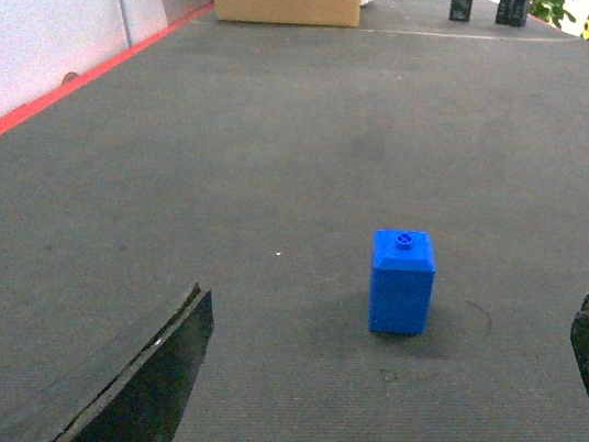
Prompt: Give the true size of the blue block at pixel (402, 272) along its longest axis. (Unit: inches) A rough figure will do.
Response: Probably 3 in.

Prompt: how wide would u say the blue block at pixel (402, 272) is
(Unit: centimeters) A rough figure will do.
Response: Around 4 cm, I'd say.

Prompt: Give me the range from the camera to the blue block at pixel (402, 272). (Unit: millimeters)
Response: I'd estimate 315 mm.

